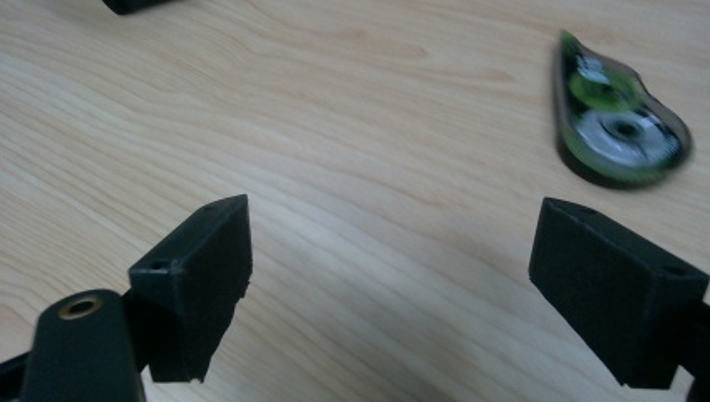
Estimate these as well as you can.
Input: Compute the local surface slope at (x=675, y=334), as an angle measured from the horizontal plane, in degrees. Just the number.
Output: 49
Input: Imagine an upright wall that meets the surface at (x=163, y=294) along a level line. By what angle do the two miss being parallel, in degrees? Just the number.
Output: 42
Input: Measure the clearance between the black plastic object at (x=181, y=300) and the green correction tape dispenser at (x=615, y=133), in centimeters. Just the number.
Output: 13
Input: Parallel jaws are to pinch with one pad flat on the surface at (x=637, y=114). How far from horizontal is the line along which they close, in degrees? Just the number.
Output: 88
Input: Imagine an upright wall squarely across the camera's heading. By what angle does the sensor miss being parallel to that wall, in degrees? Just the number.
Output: 57
